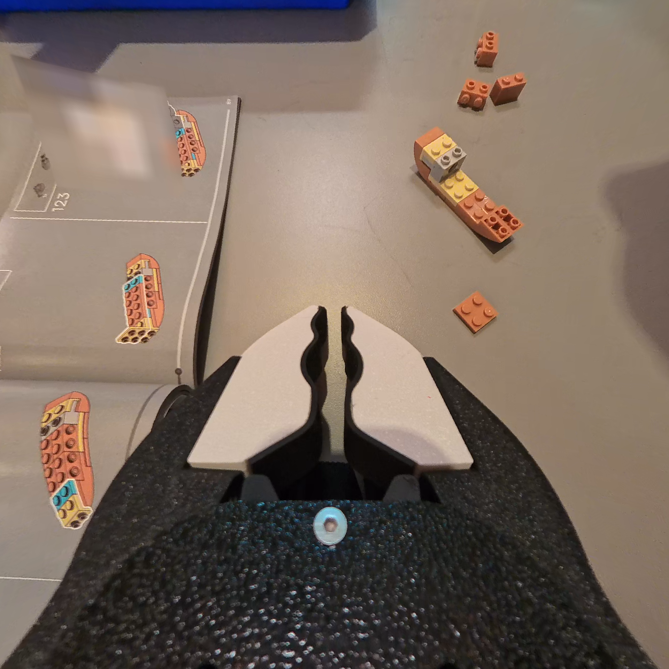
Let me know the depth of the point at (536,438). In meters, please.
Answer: 0.133
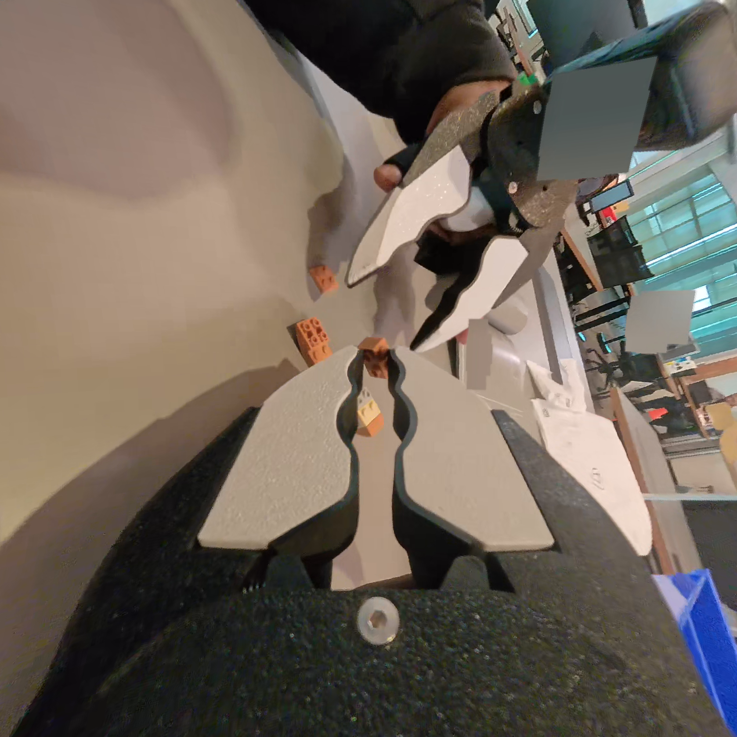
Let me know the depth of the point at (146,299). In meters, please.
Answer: 0.149
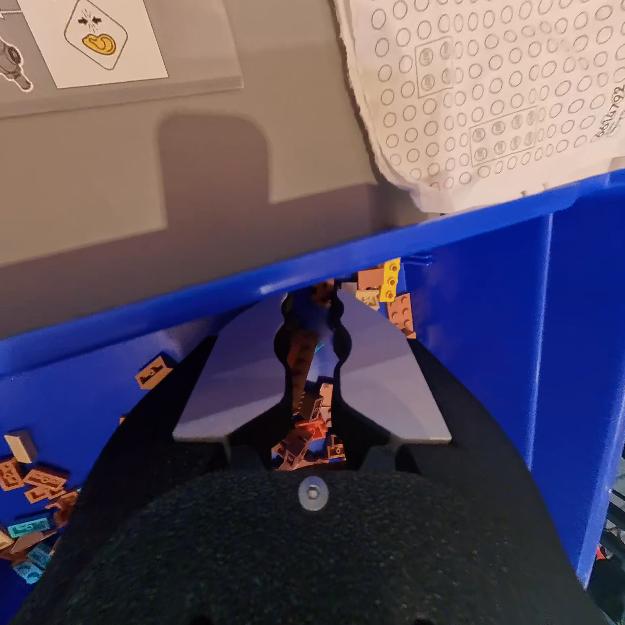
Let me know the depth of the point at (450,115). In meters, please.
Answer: 0.124
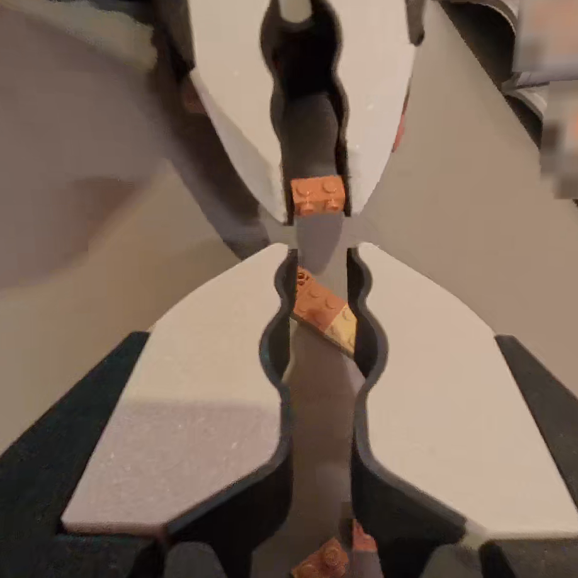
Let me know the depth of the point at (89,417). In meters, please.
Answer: 0.080
